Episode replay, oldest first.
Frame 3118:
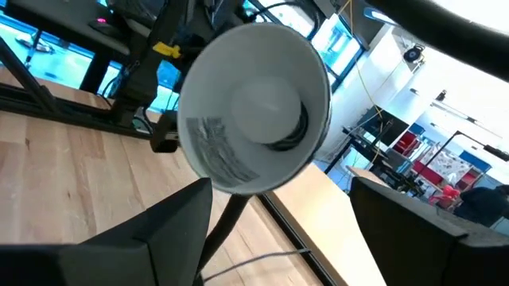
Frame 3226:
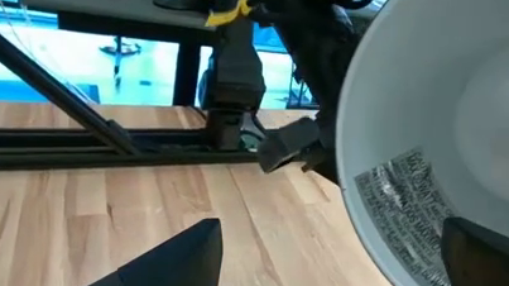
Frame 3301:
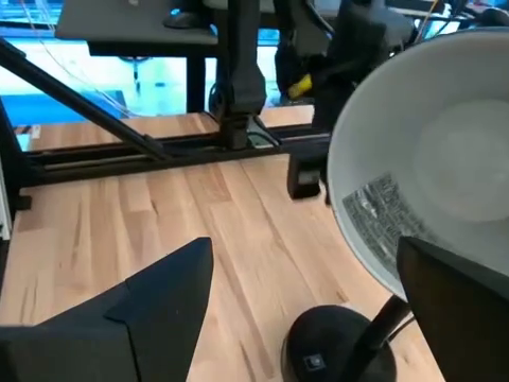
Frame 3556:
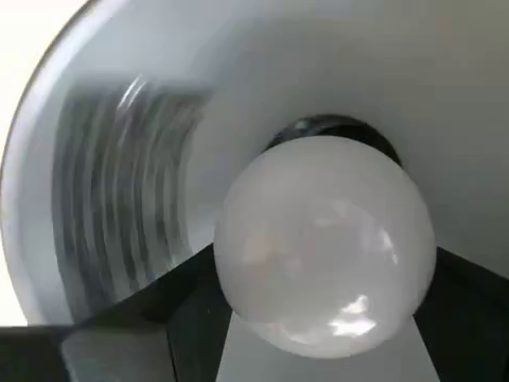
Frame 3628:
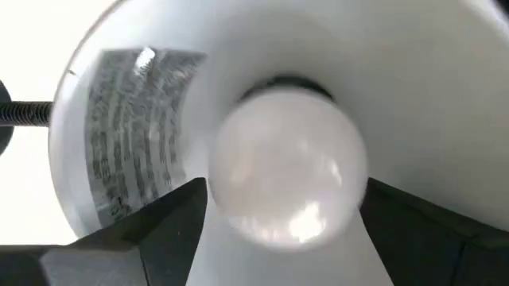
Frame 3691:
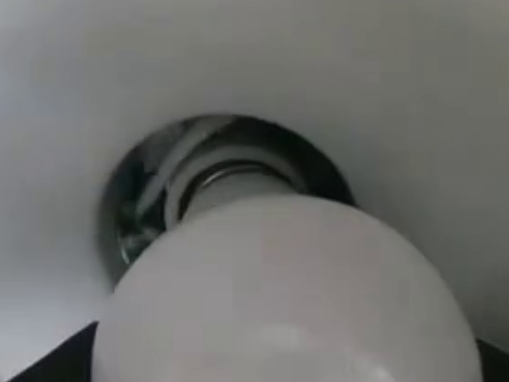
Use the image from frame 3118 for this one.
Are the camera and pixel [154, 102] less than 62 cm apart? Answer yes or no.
no
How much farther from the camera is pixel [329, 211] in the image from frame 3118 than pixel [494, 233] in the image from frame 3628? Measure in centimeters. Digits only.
102.5
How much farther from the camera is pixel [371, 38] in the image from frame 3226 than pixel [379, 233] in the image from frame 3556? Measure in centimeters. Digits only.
7.8
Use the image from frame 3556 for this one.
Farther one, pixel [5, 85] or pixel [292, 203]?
pixel [5, 85]
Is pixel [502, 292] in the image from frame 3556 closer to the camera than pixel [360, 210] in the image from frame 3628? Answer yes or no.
yes
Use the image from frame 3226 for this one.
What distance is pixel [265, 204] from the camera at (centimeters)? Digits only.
58.3
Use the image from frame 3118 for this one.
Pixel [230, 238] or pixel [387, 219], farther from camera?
pixel [230, 238]
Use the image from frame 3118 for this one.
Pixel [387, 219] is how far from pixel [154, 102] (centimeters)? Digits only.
113.1
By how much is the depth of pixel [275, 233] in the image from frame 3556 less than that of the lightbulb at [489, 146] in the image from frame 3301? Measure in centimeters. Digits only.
9.5
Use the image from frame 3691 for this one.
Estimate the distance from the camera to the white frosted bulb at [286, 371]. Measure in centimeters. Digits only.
6.8
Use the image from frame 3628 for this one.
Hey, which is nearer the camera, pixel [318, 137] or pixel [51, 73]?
pixel [318, 137]
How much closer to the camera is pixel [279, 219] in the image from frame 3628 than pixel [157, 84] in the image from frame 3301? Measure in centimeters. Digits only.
276.4
